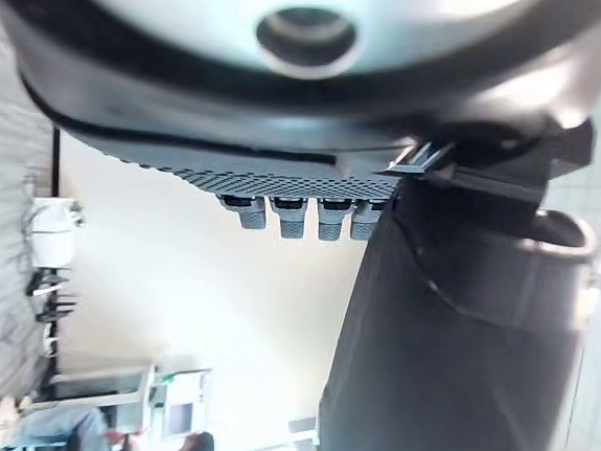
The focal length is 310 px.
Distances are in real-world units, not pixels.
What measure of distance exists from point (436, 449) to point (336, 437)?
0.079 feet

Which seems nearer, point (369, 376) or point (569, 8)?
point (569, 8)

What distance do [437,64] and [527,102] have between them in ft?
0.049

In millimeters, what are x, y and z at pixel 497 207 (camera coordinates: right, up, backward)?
(34, 3, -52)

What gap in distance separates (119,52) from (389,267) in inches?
2.22

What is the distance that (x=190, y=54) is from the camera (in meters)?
0.047

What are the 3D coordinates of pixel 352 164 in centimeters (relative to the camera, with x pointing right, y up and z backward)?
(1.0, 1.1, -5.9)

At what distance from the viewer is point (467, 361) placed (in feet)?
0.165

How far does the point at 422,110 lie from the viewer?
47 mm

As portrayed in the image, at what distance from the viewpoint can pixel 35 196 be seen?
5.796ft

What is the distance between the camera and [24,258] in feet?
5.500

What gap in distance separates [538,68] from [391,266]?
3.8 cm

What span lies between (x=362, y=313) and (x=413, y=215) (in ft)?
0.077

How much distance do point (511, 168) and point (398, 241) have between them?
0.022 m

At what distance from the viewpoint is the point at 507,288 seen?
0.162 ft

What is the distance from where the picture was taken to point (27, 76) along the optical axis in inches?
2.09

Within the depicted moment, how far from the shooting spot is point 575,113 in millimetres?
47

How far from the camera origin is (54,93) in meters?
0.054

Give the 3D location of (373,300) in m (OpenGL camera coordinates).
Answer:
(0.015, -0.016, -0.063)
